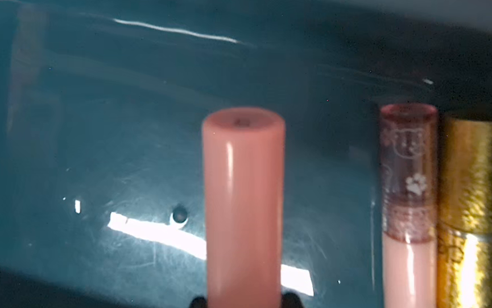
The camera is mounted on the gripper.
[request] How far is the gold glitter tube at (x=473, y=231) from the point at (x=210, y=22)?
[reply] 10.9 cm
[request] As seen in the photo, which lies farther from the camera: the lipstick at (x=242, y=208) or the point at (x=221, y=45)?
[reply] The point at (x=221, y=45)
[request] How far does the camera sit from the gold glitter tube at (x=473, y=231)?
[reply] 12.7 cm
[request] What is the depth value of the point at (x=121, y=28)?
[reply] 13.7 cm
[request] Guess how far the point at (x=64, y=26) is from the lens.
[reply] 13.8 cm
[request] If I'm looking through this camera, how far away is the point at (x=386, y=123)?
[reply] 12.8 cm
